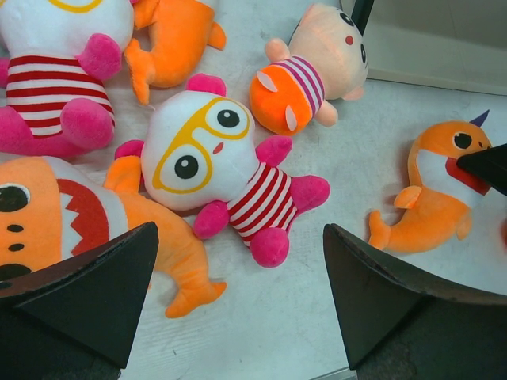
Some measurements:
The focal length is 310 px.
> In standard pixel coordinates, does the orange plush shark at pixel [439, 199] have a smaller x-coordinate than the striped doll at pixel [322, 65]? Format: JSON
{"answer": "no"}
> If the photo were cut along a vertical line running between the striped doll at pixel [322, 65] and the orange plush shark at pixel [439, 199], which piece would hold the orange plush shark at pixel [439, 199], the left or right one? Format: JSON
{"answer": "right"}
